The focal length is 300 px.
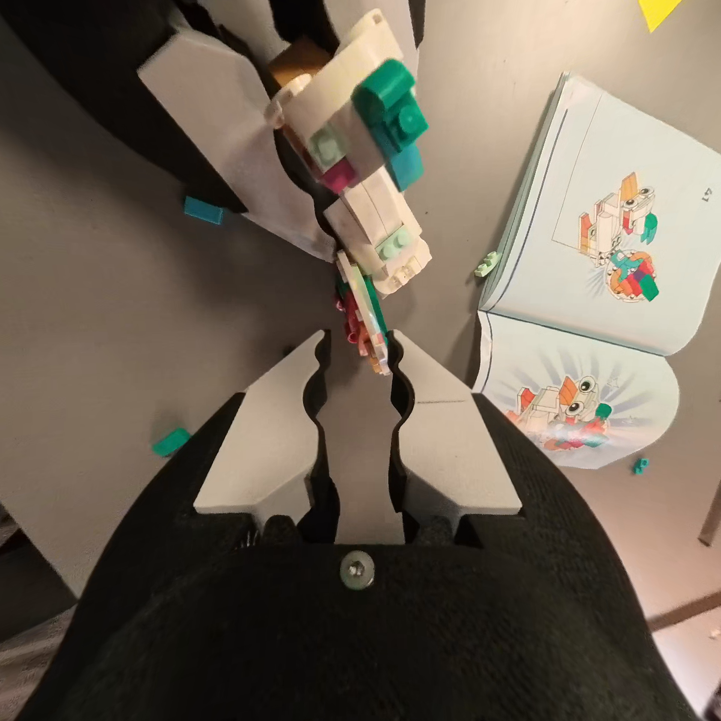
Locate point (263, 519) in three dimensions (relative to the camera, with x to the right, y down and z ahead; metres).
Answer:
(-0.020, 0.034, 0.064)

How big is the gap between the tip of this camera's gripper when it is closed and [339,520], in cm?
16.0

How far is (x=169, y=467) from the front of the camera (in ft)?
0.24

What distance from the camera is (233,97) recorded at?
7.9 cm

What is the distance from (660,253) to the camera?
7.88 inches

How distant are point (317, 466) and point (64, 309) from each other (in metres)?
0.17

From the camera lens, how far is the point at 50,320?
151mm

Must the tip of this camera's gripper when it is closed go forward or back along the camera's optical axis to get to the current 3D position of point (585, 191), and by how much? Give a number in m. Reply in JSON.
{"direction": "forward", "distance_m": 0.023}

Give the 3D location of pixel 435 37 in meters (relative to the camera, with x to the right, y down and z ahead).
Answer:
(0.036, -0.153, 0.143)

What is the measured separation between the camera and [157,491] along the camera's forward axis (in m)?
0.07

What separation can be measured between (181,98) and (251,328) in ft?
0.36

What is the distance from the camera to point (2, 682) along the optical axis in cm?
109.9

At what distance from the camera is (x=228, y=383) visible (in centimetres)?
18.1

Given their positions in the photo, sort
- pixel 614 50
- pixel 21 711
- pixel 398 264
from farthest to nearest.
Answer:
pixel 614 50, pixel 398 264, pixel 21 711

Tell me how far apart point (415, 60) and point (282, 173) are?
0.188 ft

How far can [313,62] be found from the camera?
0.09m

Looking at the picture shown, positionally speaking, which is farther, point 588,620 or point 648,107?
point 648,107

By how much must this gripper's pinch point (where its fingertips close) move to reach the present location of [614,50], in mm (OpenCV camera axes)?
(134, -150, 6)

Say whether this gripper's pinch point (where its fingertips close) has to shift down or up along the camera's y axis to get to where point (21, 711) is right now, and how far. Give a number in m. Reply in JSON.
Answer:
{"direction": "down", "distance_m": 0.060}

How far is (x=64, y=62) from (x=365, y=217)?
0.08m

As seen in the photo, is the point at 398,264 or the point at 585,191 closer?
the point at 398,264

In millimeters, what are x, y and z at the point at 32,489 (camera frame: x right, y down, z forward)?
(-193, 76, 178)

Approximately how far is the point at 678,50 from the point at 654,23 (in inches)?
0.87

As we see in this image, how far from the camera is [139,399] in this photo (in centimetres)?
17.3

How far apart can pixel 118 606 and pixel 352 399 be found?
0.16 m

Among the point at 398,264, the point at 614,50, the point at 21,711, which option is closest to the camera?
the point at 21,711

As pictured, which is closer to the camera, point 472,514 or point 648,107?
point 472,514
